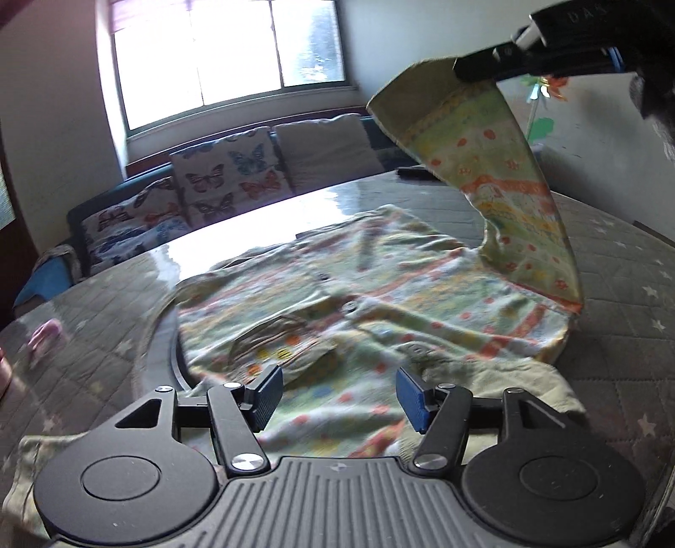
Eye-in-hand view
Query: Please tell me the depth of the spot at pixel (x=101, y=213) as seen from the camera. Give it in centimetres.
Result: 132.8 cm.
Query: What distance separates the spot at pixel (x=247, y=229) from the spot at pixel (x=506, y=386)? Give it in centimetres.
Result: 44.8 cm.
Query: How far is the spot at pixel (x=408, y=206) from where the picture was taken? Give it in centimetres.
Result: 50.1 cm.
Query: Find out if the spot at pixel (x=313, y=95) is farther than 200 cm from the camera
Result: Yep.
